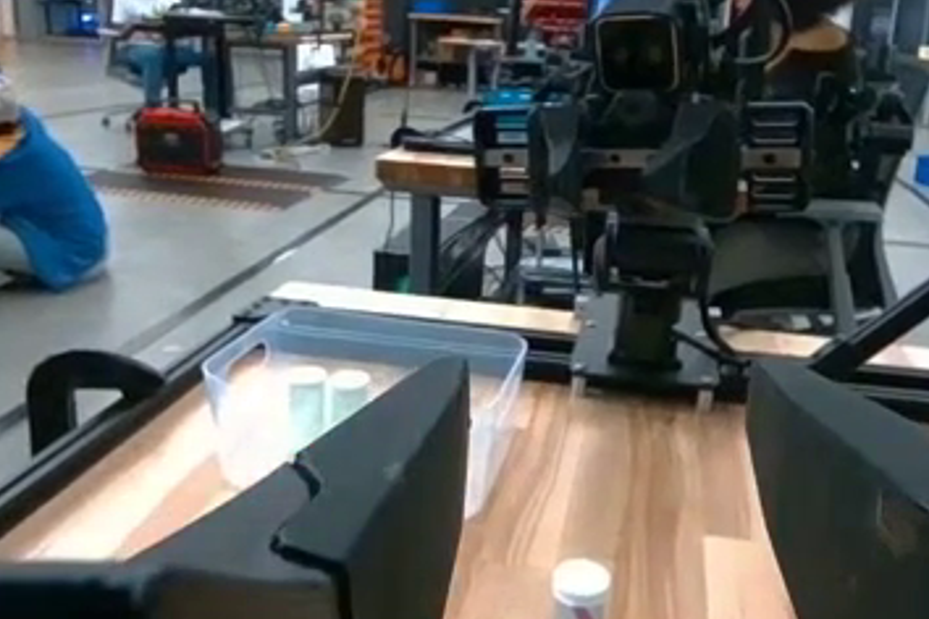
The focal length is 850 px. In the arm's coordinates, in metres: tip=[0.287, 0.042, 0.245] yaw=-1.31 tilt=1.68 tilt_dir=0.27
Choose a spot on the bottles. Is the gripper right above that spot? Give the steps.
Bottles: pixel (581, 617)
Going straight down, the gripper lands: below the picture
Error right in the picture: about 0.015 m
Error up in the picture: about 0.245 m
Picture right, in the arm's axes = (cos(yaw), sin(yaw)) = (cos(-1.31), sin(-1.31)) = (0.258, -0.966)
Picture up, in the arm's axes = (-sin(yaw), cos(yaw)) = (0.966, 0.258)
Move = error right * picture right + error up * picture up = 0.015 * (0.258, -0.966) + 0.245 * (0.966, 0.258) = (0.241, 0.049) m
Target = tip + move = (0.287, 0.042) + (0.241, 0.049) = (0.528, 0.091) m
Length of the move = sqrt(0.241^2 + 0.049^2) = 0.246 m
Lined up (within 0.02 m)? 0.246 >= 0.02, so no
